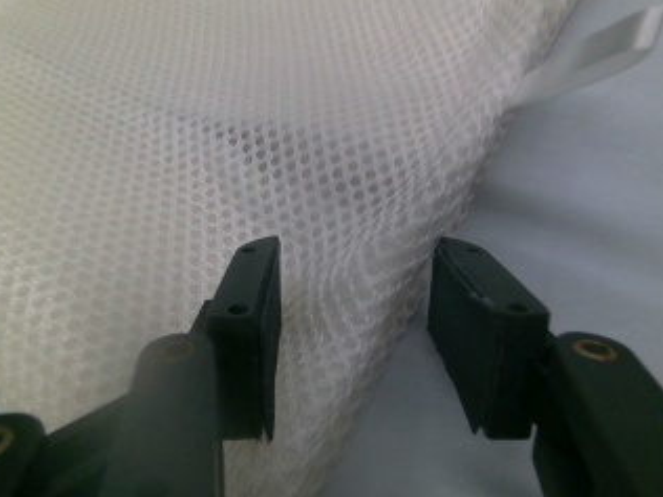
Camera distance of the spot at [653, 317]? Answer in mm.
about 115 mm
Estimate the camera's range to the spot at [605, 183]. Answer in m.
about 0.133 m
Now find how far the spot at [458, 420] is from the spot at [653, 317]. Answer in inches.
about 2.2 in
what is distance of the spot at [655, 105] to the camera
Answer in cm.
about 14.3 cm
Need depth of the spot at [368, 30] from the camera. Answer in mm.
about 169 mm
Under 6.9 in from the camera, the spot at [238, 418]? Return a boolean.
true
